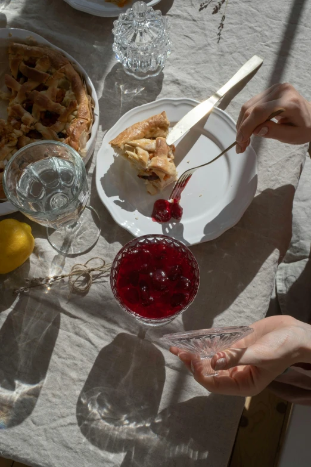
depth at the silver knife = 94.1 cm
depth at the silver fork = 90.1 cm
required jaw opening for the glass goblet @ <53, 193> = 10.5 cm
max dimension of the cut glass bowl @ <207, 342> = 11.5 cm
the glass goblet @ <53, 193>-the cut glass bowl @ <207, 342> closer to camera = the cut glass bowl
